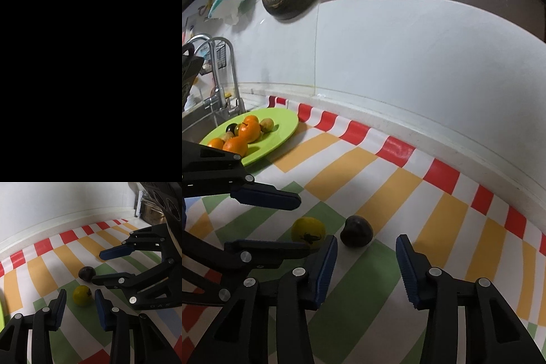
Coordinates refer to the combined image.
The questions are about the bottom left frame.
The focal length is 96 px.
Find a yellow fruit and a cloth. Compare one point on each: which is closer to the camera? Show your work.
Yellow fruit: pixel (82, 297), depth ≈ 11.7 cm
Cloth: pixel (50, 270), depth ≈ 17.9 cm
Comparison: 11.7 < 17.9
Closer: yellow fruit
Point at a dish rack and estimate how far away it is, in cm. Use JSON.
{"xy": [148, 208], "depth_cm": 31.1}
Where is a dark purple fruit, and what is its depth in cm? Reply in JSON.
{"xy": [86, 274], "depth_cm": 14.5}
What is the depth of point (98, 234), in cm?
26.7
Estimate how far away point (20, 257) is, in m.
0.200
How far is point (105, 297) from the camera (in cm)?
13.7
